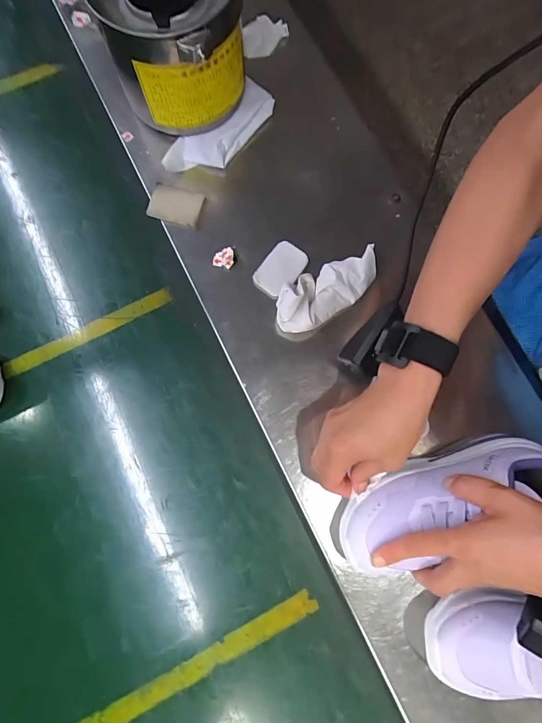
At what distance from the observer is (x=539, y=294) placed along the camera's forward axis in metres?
0.45

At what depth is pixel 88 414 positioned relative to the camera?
0.40m

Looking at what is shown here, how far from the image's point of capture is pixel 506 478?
28.3 cm

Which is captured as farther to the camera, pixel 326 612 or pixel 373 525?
pixel 326 612

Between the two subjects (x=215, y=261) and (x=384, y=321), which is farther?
(x=215, y=261)

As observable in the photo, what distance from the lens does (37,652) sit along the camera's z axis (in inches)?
13.95

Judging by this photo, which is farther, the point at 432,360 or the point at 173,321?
the point at 173,321

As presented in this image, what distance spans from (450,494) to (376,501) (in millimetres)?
60

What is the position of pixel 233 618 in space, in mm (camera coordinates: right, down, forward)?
(-36, 247, 359)

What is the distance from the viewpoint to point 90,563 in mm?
371

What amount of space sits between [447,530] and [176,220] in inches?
15.17

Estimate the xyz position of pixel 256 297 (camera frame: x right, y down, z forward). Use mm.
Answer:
(-16, -68, 398)

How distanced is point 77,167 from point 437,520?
1.758 ft

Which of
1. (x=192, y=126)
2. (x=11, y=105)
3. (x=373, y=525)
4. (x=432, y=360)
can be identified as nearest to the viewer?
(x=432, y=360)

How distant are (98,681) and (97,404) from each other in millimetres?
259

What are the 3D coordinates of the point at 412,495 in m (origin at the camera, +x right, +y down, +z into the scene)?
(0.119, 0.113, 0.316)

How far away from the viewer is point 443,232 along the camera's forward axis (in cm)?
28.0

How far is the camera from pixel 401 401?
11.28 inches

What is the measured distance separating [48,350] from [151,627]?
0.984 feet

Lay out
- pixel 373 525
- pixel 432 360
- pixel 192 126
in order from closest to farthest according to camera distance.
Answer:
pixel 432 360, pixel 373 525, pixel 192 126

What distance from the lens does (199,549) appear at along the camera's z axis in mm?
371

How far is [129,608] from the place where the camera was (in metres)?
0.36

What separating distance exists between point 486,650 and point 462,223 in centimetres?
32.7
